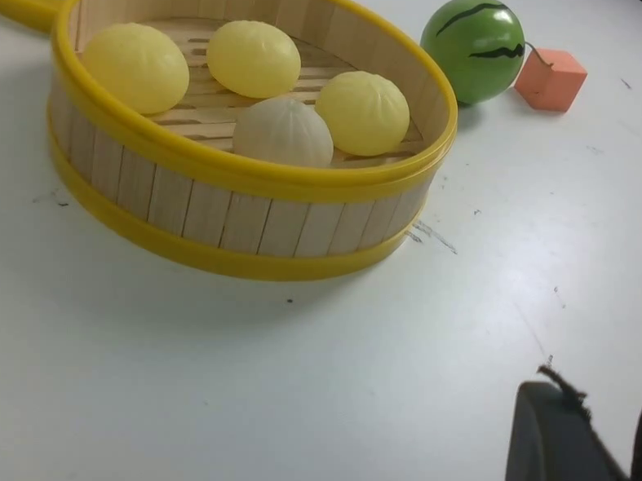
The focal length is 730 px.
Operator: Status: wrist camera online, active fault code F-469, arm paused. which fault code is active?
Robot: F-469
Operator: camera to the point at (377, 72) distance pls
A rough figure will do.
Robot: ~48 cm
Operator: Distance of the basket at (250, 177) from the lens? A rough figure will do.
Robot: ~32 cm
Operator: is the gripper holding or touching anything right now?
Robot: No, the gripper doesn't appear to be holding any object.
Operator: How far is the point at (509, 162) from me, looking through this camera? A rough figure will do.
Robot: ~52 cm
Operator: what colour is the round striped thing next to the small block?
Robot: Green with dark stripes
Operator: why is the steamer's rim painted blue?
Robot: The steamer's rim is yellow, not blue.
